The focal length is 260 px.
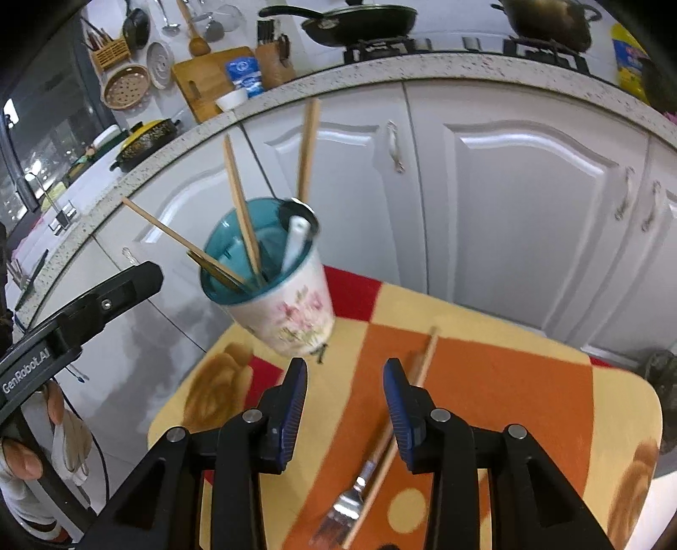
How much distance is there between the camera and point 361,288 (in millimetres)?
332

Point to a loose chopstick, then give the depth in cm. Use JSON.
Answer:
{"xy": [425, 367], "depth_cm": 23.7}

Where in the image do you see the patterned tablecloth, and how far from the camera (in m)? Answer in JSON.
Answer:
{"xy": [507, 380], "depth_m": 0.203}

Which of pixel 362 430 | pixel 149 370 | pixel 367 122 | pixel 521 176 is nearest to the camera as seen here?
pixel 362 430

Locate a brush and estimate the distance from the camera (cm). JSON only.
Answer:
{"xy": [350, 499], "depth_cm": 17.4}

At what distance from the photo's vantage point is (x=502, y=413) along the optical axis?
0.19 m

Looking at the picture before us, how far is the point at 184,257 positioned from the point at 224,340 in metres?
0.34

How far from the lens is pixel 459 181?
415 mm

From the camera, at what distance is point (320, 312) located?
0.26 meters

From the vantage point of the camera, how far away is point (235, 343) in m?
0.33

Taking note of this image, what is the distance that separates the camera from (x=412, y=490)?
0.555ft

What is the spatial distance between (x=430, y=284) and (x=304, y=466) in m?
0.59

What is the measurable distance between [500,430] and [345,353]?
0.18m

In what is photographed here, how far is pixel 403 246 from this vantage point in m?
0.64

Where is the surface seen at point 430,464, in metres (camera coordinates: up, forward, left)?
(-0.050, 0.065, -0.027)

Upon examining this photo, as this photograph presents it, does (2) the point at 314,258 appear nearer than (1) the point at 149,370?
Yes

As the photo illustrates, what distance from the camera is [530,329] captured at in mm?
585

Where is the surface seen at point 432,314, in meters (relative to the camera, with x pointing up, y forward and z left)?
(-0.016, 0.277, -0.101)

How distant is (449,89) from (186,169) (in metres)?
0.57

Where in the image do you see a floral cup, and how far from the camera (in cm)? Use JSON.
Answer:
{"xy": [292, 313], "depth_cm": 22.8}

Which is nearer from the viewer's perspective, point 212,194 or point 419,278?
point 212,194
